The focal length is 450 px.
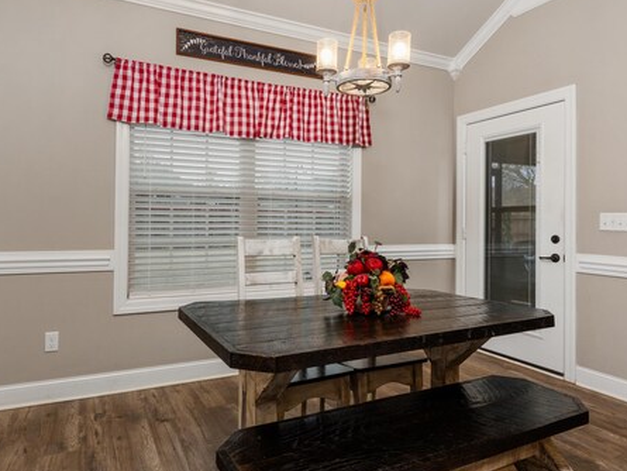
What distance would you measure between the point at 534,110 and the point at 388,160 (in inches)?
46.4

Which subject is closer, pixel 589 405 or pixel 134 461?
pixel 134 461

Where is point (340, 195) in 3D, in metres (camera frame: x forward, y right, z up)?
(3.89, 0.22, 0.35)

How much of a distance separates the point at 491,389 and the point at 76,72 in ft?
9.83

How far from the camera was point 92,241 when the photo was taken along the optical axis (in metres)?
2.85

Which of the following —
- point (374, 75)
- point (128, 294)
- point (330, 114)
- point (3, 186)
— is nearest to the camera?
point (374, 75)

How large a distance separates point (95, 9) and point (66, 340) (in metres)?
2.17

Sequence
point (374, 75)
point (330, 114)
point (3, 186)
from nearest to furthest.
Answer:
point (374, 75) < point (3, 186) < point (330, 114)

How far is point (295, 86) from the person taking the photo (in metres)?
3.59

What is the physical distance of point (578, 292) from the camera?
3.40m

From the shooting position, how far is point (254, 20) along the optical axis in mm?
3325

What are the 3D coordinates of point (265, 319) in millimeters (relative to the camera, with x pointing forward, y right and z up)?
(1950, -212, -361)

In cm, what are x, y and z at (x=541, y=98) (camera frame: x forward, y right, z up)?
(358, 173, 106)

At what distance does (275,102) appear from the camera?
11.3 ft

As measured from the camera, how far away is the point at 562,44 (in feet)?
11.4

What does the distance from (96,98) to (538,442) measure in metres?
3.09

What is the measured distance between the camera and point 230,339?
162 centimetres

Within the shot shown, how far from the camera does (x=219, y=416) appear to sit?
2.68 metres

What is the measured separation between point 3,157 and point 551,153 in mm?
3790

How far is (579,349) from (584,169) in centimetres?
127

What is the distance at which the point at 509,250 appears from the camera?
3.91 m

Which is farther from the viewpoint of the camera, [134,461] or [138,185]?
[138,185]

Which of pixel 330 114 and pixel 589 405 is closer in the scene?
pixel 589 405
